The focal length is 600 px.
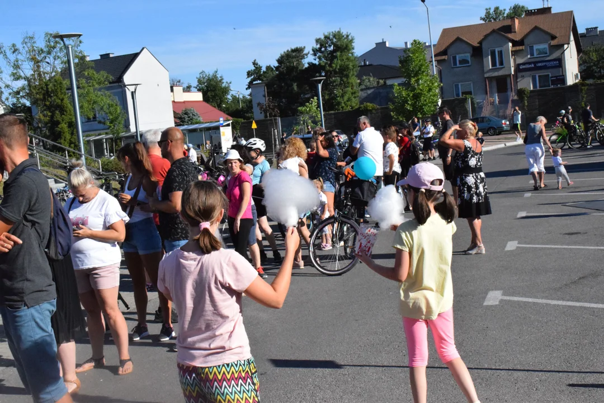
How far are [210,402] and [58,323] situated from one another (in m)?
1.74

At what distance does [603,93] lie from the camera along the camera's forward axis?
43625 millimetres

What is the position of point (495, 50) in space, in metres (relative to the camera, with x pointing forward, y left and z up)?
(57.12, -18.55, 14.47)

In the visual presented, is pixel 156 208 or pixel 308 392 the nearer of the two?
pixel 308 392

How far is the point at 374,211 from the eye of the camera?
4.04m

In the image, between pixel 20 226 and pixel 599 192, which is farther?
pixel 599 192

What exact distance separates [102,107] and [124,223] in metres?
41.8

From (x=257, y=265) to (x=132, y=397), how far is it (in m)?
3.13

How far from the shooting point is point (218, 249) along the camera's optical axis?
9.21 feet

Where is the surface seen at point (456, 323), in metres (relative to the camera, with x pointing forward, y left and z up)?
(5.61, -1.45, -1.15)

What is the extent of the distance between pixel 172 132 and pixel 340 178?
5.26 meters

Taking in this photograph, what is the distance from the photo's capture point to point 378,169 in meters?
9.13

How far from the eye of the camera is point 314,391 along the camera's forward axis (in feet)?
14.4

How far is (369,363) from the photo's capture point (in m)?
4.82

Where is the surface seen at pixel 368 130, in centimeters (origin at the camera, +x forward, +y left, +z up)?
(910, -102, 108)

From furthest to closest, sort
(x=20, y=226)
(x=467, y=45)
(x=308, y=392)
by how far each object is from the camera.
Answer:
(x=467, y=45)
(x=308, y=392)
(x=20, y=226)

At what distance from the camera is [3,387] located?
16.4 feet

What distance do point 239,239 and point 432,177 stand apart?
12.6 feet

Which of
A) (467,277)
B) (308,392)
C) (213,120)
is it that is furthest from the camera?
(213,120)

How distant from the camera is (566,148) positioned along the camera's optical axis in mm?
24719

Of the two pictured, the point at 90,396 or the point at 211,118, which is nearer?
the point at 90,396

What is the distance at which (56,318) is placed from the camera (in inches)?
157

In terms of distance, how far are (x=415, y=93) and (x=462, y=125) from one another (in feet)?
114
